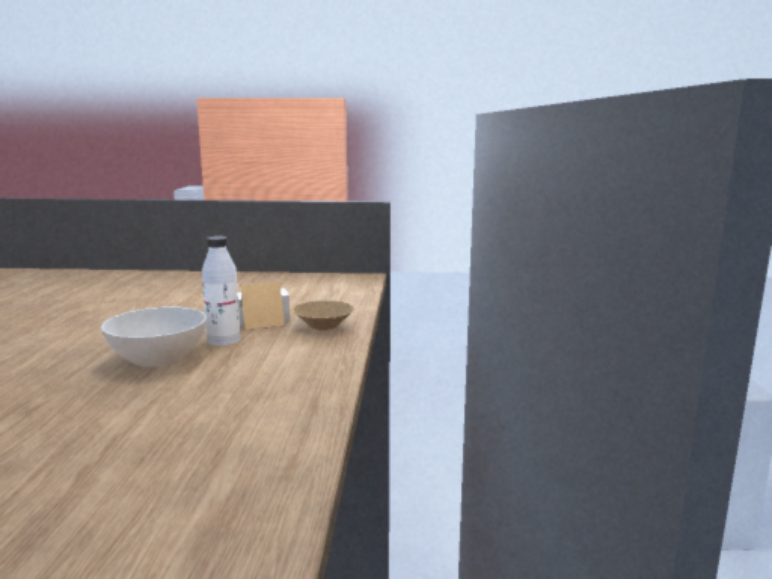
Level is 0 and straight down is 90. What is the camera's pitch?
15°
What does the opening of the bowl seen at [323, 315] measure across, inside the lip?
10.3 cm
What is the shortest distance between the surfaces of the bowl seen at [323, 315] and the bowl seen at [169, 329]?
15.8 cm
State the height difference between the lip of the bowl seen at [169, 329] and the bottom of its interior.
5.8 cm
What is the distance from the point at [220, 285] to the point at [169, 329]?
11.1 cm
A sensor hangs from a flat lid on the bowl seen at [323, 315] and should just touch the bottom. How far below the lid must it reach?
2.9 cm
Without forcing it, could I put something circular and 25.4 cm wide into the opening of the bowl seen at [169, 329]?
no
